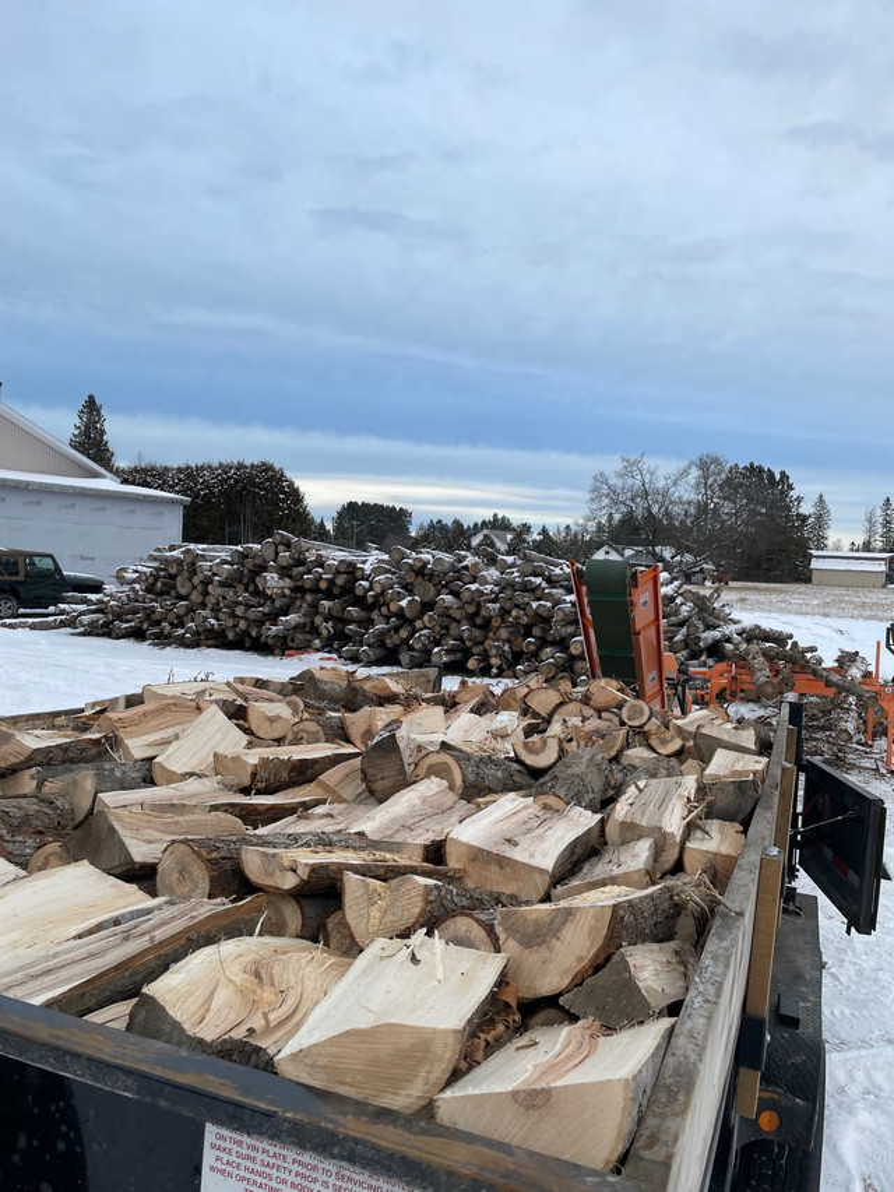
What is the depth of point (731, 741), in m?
4.289
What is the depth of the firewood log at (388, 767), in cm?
323.2
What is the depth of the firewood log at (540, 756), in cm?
386.7
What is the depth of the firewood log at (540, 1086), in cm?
129.7
